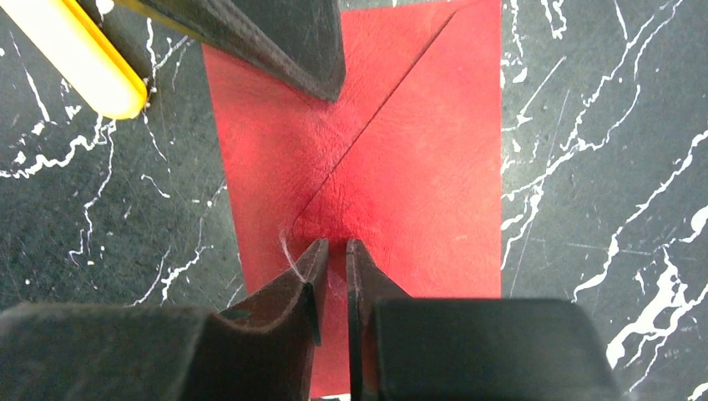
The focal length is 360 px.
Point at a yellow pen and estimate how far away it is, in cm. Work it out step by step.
Pixel: (75, 54)
Opposite edges: (57, 68), (99, 30)
Size in pixels = sqrt((99 - 57)^2 + (68 - 30)^2) = 57 px
Actual size: about 1.9 cm
Depth = focal length * actual size / size in pixels = 360 * 1.9 / 57 = 12.0 cm
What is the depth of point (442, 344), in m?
0.031
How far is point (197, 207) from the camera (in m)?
0.148
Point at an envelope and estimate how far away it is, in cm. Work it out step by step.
Pixel: (418, 166)
Opposite edges: (235, 222), (500, 174)
Size in pixels = sqrt((500 - 235)^2 + (222 - 174)^2) = 269 px
Actual size: about 11.0 cm
Depth = focal length * actual size / size in pixels = 360 * 11.0 / 269 = 14.7 cm
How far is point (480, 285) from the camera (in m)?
0.160
